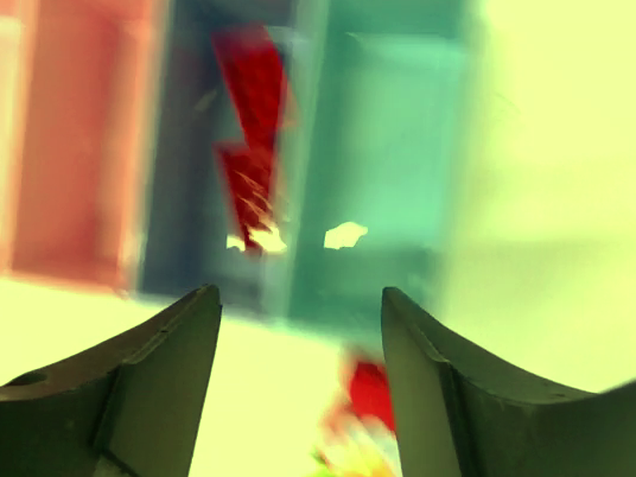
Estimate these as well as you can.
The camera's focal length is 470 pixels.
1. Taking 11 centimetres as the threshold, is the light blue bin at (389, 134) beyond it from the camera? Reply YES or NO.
YES
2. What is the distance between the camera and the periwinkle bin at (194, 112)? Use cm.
28.2 centimetres
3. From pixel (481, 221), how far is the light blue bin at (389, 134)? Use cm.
7.3 centimetres
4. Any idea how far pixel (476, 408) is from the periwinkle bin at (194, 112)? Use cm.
26.1 centimetres
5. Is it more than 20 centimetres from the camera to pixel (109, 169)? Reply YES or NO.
YES
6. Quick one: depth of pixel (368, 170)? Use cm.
27.7 centimetres
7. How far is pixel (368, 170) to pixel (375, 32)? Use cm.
8.1 centimetres
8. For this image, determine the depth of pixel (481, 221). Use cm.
26.9 centimetres
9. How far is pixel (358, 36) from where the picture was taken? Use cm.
27.7 centimetres
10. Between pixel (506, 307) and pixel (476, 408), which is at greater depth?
pixel (506, 307)
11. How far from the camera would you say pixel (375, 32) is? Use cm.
27.4 centimetres
